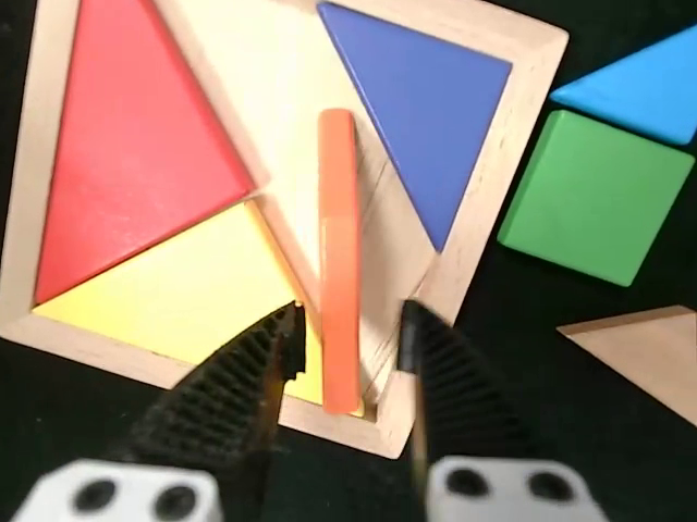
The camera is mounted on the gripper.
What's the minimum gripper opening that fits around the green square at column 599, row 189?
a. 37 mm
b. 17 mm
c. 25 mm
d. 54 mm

a. 37 mm

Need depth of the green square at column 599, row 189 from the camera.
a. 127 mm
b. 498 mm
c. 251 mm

a. 127 mm

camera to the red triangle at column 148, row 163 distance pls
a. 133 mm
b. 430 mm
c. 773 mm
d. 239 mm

a. 133 mm

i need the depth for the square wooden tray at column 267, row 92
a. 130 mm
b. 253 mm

a. 130 mm

